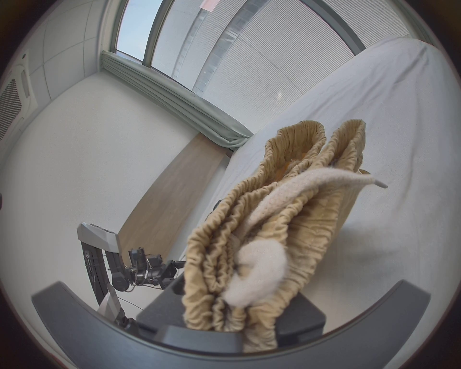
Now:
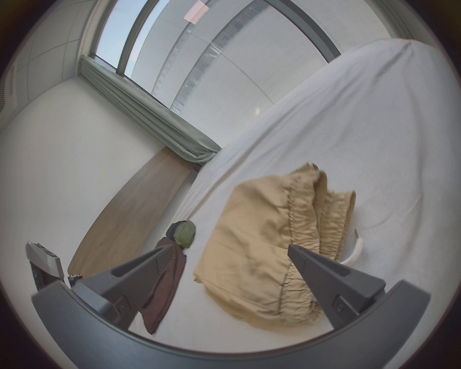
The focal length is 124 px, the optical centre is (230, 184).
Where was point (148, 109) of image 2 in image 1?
[181, 98]
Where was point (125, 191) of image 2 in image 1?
[166, 174]
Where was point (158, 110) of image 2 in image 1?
[192, 99]
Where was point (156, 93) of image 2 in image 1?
[186, 83]
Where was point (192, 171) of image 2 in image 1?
[225, 156]
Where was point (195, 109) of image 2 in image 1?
[227, 96]
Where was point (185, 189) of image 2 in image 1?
[220, 172]
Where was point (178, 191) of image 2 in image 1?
[213, 174]
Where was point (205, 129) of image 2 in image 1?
[237, 115]
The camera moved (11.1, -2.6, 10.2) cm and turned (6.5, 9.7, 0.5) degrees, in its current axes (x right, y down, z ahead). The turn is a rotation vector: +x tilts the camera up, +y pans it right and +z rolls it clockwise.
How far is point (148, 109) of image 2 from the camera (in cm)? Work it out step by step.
In image 1: (181, 98)
Lens distortion: too large to triangulate
Depth ≈ 97.3 cm
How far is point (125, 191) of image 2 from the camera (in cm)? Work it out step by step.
In image 1: (166, 174)
Lens distortion: too large to triangulate
Depth ≈ 80.0 cm
